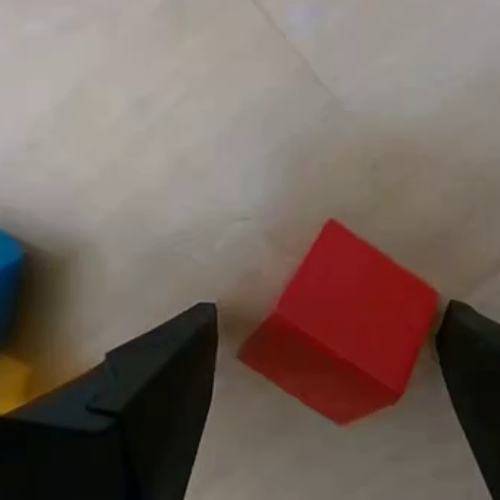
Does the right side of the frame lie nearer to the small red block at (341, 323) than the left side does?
yes
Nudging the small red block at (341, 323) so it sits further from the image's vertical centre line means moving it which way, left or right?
right
